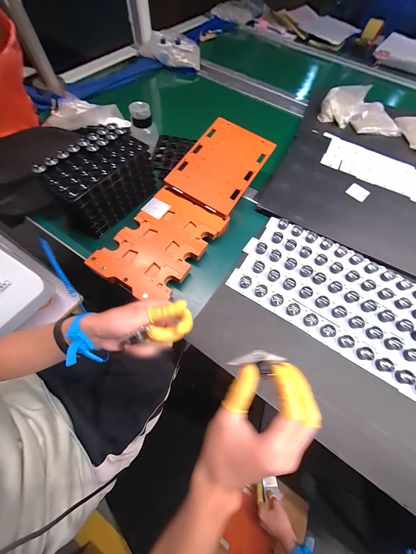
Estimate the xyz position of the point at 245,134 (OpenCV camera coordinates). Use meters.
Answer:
(0.090, -0.343, 0.472)

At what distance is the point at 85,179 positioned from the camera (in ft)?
1.145

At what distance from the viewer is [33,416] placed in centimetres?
35.9

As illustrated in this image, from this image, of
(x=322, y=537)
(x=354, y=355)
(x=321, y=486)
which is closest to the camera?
(x=354, y=355)

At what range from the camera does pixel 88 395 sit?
41.3cm

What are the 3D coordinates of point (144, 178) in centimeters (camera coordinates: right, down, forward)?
(-14.2, -22.0, 43.9)

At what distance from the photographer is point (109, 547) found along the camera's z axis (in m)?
0.773

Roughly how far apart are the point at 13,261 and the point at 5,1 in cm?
58.6

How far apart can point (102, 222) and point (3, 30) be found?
40.1 centimetres

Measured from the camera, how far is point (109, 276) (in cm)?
35.1

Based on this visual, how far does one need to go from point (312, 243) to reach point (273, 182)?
0.191 metres

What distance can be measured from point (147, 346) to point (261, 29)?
1461 mm

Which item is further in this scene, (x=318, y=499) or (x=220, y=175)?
(x=318, y=499)

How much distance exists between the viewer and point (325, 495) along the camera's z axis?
620mm

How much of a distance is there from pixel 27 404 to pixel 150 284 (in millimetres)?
327

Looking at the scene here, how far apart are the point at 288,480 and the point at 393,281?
0.775 meters

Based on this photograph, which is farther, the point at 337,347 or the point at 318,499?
the point at 318,499

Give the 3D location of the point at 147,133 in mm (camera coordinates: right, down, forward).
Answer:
(-142, -337, 464)

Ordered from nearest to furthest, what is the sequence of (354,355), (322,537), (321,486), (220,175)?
(354,355)
(220,175)
(321,486)
(322,537)

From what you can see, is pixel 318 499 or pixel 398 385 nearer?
pixel 398 385

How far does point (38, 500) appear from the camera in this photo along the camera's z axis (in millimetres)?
296

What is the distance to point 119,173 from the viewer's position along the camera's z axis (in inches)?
14.75

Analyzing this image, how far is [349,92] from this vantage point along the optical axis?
0.644 metres
